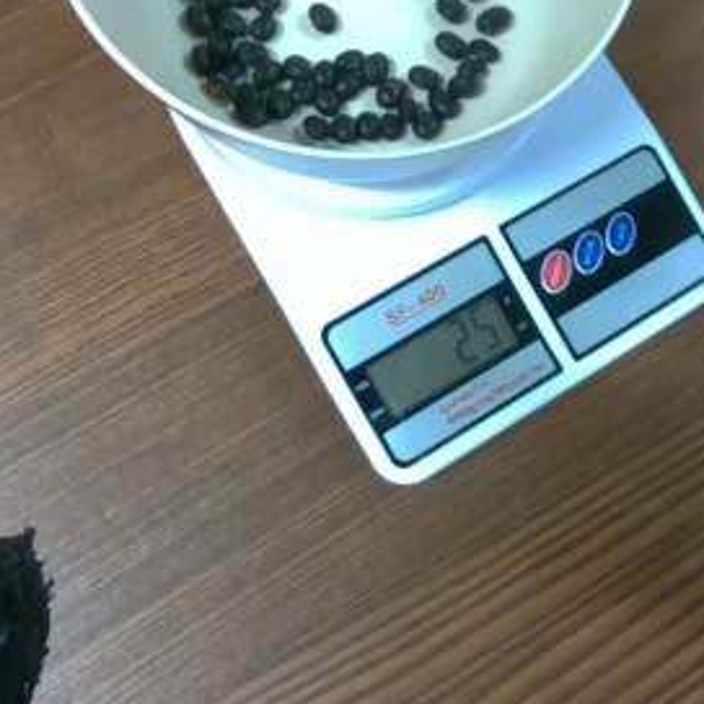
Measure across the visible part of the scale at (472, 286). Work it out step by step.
Physical size ≈ 15.0 cm
Edges: (282, 307), (637, 104)
Apparent size = sqrt((637 - 282)^2 + (307 - 104)^2) = 409 px
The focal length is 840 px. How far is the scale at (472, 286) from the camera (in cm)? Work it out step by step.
Depth = focal length * physical size / apparent size = 840 * 15.0 / 409 = 30.8 cm
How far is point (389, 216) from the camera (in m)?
0.288
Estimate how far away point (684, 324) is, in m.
0.325
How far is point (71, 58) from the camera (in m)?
0.315
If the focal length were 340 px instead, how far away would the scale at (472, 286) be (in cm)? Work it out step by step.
Depth = focal length * physical size / apparent size = 340 * 15.0 / 409 = 12.5 cm
